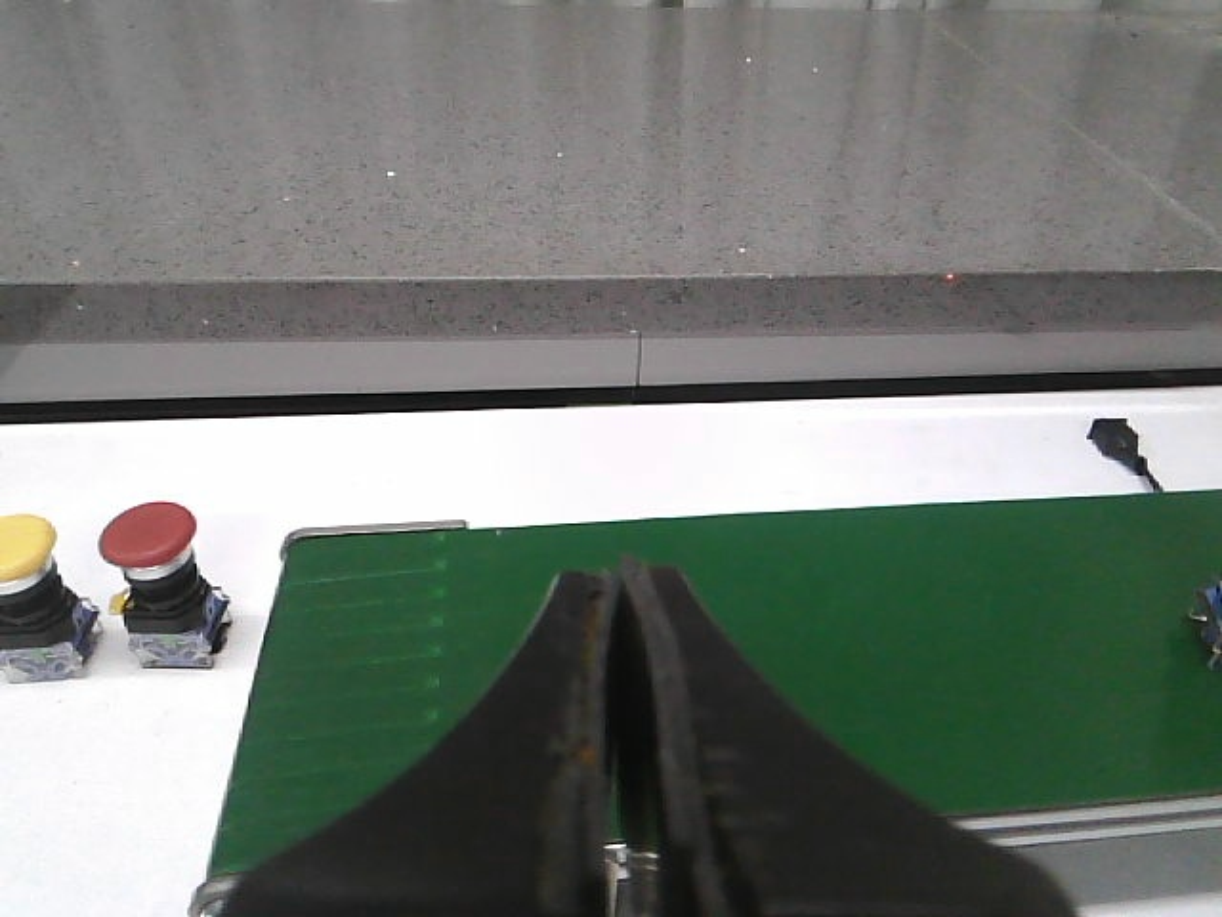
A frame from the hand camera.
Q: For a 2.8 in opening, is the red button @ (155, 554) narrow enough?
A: Yes
